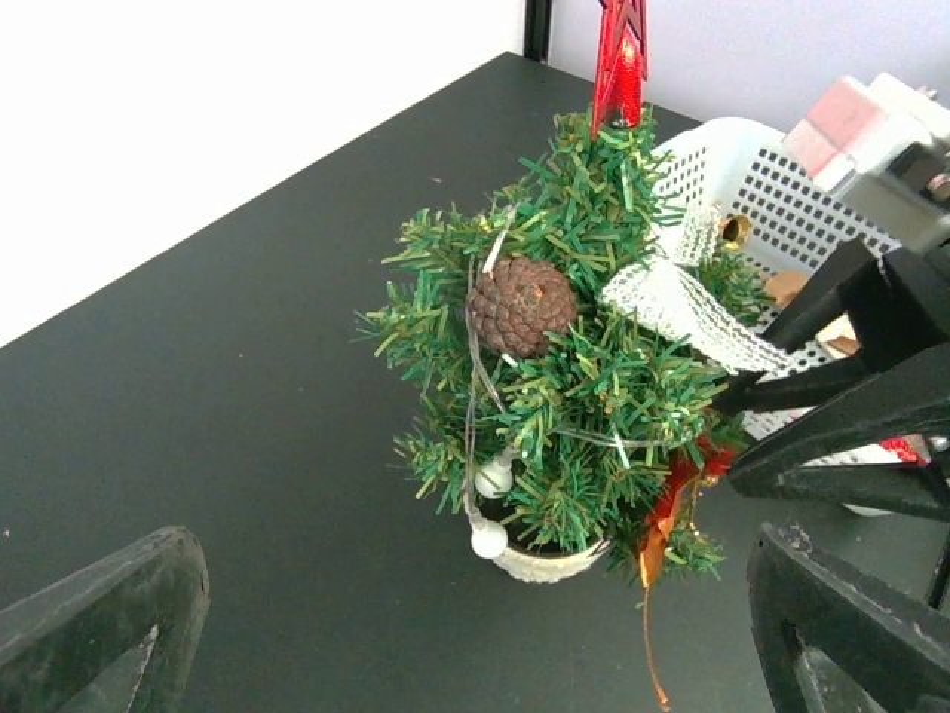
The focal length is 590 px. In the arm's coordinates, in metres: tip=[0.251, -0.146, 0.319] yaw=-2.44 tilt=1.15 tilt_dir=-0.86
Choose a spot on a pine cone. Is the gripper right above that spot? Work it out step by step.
Pine cone: pixel (526, 300)
Spot straight below the gripper: below the image
Error right in the image ≈ 0.015 m
Error up in the image ≈ 0.111 m
Image right, in the arm's axes = (cos(yaw), sin(yaw)) = (cos(-2.44), sin(-2.44)) = (-0.764, -0.645)
Image up, in the arm's axes = (-sin(yaw), cos(yaw)) = (0.645, -0.764)
Move = error right × image right + error up × image up = 0.015 × (-0.764, -0.645) + 0.111 × (0.645, -0.764) = (0.060, -0.094) m
Goal = tip + move = (0.251, -0.146) + (0.060, -0.094) = (0.311, -0.240) m
Length of the move = √(0.060² + (-0.094)²) = 0.112 m
Lined up (within 0.02 m)? 0.112 ≥ 0.02, so no
